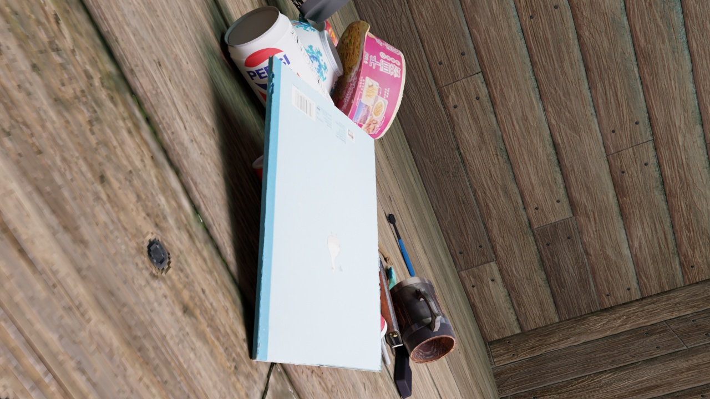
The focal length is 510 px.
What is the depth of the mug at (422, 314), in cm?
77.7
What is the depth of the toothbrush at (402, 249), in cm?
116.6
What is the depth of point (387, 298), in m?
0.749
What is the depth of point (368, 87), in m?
0.719
